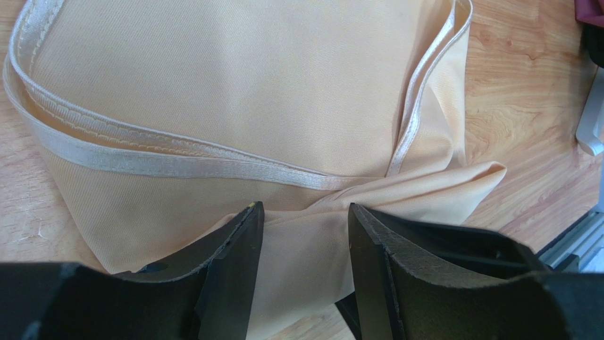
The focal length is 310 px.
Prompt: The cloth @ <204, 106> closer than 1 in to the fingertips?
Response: No

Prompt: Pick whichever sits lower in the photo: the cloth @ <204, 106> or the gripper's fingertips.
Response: The gripper's fingertips

